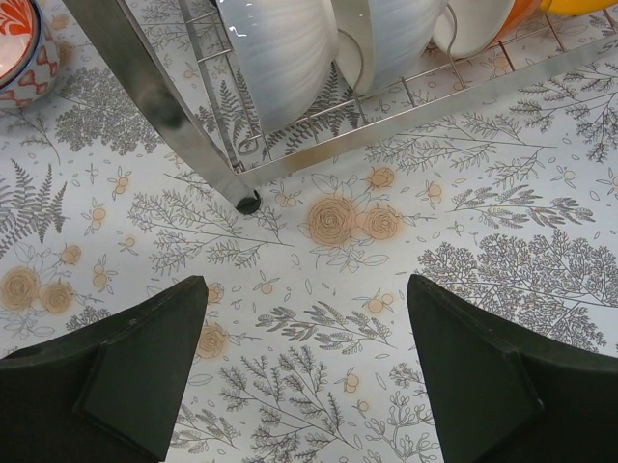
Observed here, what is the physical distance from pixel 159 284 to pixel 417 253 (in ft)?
0.715

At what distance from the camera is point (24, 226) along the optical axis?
13.87 inches

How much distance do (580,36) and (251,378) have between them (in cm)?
39.9

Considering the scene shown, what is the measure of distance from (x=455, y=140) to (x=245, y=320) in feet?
0.755

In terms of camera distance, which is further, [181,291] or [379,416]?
[379,416]

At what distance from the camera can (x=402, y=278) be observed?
0.989 feet

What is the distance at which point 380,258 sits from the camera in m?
0.306

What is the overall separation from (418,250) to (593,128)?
0.175 metres

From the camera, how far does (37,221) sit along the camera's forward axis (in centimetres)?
35.2

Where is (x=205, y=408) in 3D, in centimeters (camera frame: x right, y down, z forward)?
(-8.3, 13.8, 30.1)

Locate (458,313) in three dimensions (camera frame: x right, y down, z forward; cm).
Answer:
(4.0, 2.1, 10.2)

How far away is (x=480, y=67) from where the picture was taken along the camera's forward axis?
32.7 cm

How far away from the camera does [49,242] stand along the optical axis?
346 millimetres

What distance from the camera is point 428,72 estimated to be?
32.9cm

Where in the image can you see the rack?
[144,77]

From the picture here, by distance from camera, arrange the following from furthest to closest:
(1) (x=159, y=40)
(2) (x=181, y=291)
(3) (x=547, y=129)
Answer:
1. (1) (x=159, y=40)
2. (3) (x=547, y=129)
3. (2) (x=181, y=291)

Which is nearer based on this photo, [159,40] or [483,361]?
[483,361]

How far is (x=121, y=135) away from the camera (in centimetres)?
35.8
